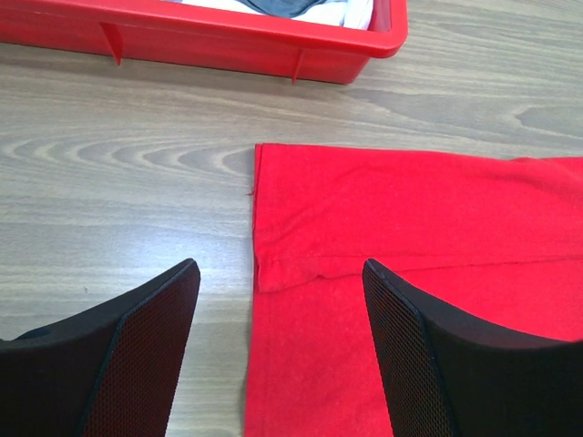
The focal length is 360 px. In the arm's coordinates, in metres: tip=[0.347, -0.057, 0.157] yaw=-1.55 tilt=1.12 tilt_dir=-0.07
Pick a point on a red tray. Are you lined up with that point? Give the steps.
Red tray: at (158, 31)
Spot straight below the gripper: (254, 286)
Offset right in the picture ~ -0.078 m
Offset up in the picture ~ 0.180 m
Picture right, in the arm's axes = (cos(yaw), sin(yaw)) = (cos(-1.55), sin(-1.55)) = (0.021, -1.000)
Picture up, in the arm's axes = (-sin(yaw), cos(yaw)) = (1.000, 0.021)
Move = offset right * picture right + offset up * picture up = -0.078 * (0.021, -1.000) + 0.180 * (1.000, 0.021) = (0.178, 0.082) m
Goal = tip + move = (0.347, -0.057) + (0.178, 0.082) = (0.525, 0.025) m
Length of the move = sqrt(0.178**2 + 0.082**2) = 0.196 m
Lined up (within 0.02 m)? 0.196 >= 0.02, so no
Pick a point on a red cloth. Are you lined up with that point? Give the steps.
Red cloth: at (483, 231)
Spot straight below the gripper: (254, 286)
Offset right in the picture ~ 0.209 m
Offset up in the picture ~ 0.052 m
Picture right, in the arm's axes = (cos(yaw), sin(yaw)) = (cos(-1.55), sin(-1.55)) = (0.021, -1.000)
Picture up, in the arm's axes = (-sin(yaw), cos(yaw)) = (1.000, 0.021)
Move = offset right * picture right + offset up * picture up = 0.209 * (0.021, -1.000) + 0.052 * (1.000, 0.021) = (0.056, -0.208) m
Goal = tip + move = (0.347, -0.057) + (0.056, -0.208) = (0.403, -0.265) m
Length of the move = sqrt(0.056**2 + (-0.208)**2) = 0.215 m
Lined up (within 0.02 m)? 0.215 >= 0.02, so no
